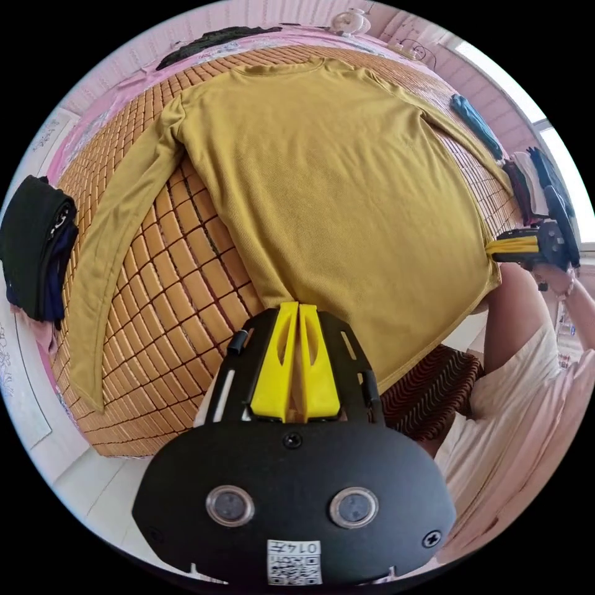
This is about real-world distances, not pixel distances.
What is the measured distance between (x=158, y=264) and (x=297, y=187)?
8.00 inches

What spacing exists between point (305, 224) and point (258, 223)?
55 mm

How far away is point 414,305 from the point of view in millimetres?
216

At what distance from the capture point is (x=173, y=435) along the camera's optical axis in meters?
0.19

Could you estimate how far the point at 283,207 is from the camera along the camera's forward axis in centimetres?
19.0

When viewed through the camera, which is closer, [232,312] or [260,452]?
[260,452]

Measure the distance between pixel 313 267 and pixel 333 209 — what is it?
0.08 meters

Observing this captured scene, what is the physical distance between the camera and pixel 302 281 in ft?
0.65

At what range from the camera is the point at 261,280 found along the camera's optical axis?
191 mm

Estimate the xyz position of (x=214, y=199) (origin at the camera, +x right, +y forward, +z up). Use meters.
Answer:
(-0.103, 0.174, 0.125)

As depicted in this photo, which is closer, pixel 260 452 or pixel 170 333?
pixel 260 452

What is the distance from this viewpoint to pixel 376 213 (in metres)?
0.20

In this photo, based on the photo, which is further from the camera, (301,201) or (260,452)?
(301,201)

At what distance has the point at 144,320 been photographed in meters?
0.18

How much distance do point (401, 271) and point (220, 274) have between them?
0.763 ft

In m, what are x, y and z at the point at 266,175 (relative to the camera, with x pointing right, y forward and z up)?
(-0.042, 0.183, 0.161)

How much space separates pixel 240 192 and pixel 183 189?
91 millimetres

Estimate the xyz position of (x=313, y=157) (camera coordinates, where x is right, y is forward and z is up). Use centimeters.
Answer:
(1.8, 18.5, 19.5)

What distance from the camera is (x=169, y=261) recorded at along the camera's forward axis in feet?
0.59

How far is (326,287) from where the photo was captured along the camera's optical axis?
0.20 meters
